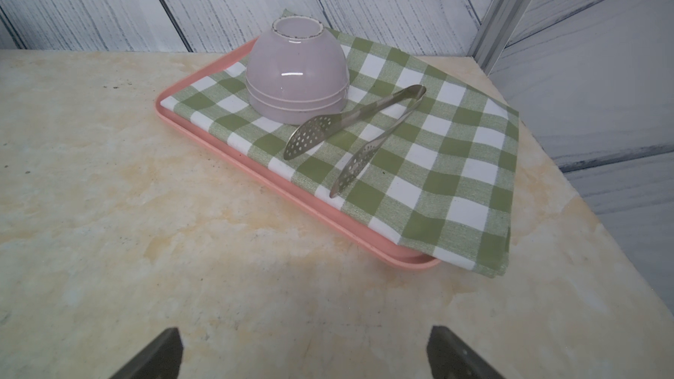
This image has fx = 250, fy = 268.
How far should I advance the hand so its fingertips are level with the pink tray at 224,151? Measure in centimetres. about 15.7 centimetres
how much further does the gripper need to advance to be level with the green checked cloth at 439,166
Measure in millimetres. about 132 millimetres
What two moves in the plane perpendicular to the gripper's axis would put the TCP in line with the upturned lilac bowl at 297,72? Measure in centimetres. 1.1 centimetres to the left, 7.1 centimetres up
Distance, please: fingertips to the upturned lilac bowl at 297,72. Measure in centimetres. about 17.6 centimetres
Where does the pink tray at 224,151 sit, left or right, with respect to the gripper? left
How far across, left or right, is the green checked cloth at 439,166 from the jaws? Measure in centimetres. 10.7 centimetres to the right
